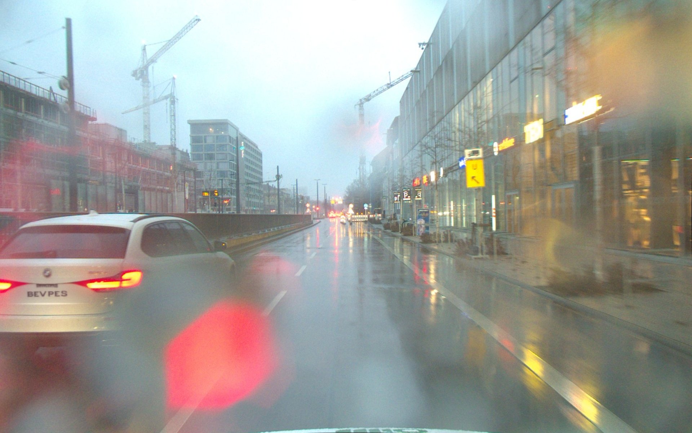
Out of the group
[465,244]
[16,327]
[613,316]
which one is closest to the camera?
[16,327]

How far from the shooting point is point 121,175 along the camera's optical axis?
31.0 m

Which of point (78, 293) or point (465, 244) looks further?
point (465, 244)

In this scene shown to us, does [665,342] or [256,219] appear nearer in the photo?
[665,342]

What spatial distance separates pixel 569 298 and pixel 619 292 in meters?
1.30

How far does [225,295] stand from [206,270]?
43.4 inches

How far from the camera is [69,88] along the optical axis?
25.8m

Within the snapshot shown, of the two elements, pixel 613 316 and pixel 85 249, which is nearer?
pixel 85 249

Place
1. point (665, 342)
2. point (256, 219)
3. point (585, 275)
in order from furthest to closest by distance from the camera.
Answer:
point (256, 219) → point (585, 275) → point (665, 342)

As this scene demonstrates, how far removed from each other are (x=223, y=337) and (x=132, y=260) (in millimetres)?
2287

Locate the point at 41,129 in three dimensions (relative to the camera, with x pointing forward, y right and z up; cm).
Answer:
(2159, -1150, 294)

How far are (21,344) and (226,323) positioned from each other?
3.39 m

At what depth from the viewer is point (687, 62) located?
14328 millimetres

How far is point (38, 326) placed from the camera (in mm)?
4596

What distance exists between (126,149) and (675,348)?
2908cm

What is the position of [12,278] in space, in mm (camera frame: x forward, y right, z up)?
(4619, -2693, -492)

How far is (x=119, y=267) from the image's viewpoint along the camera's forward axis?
16.2 feet

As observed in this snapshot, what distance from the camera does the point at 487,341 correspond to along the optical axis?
19503 mm

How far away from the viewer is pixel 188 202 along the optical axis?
161 feet

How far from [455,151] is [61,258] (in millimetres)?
16195

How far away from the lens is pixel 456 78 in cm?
1944

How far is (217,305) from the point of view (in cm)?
806

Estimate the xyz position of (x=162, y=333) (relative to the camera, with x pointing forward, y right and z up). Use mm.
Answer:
(5439, -1770, -1077)
